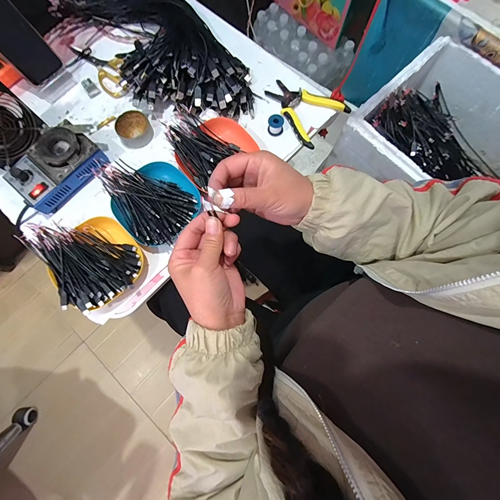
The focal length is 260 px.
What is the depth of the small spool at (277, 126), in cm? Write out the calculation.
Edge pixels: (276, 114), (276, 136)
Physical size ~ 4.4 cm
Apparent size = 136 - 114 = 22 px
Depth = focal length * physical size / apparent size = 260 * 4.4 / 22 = 52.0 cm
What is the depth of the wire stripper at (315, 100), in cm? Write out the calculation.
Edge pixels: (264, 94), (313, 144)
Physical size ~ 13.9 cm
Apparent size = sqrt((313 - 264)**2 + (144 - 94)**2) = 70 px
Depth = focal length * physical size / apparent size = 260 * 13.9 / 70 = 51.6 cm
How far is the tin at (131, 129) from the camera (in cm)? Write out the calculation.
Edge pixels: (124, 112), (144, 146)
Physical size ~ 7.7 cm
Apparent size = sqrt((144 - 124)**2 + (146 - 112)**2) = 39 px
Depth = focal length * physical size / apparent size = 260 * 7.7 / 39 = 51.3 cm
